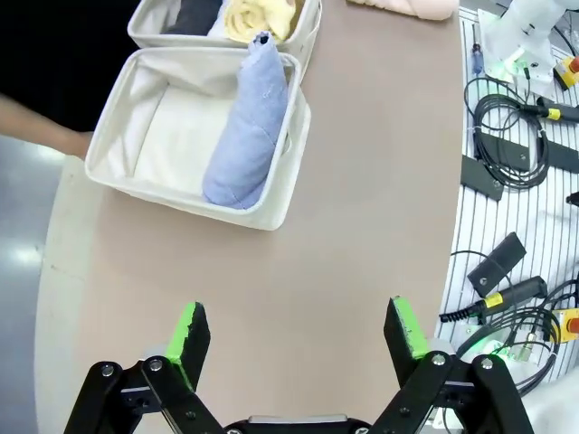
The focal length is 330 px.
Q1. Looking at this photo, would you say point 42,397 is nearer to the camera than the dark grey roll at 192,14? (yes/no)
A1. no

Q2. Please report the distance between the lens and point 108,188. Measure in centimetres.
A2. Estimated at 52.4cm.

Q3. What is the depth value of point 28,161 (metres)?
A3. About 1.590m.

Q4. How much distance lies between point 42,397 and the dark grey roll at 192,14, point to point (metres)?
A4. About 2.150m.

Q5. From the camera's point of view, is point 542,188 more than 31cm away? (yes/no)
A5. yes

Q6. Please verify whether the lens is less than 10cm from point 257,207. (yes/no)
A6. no

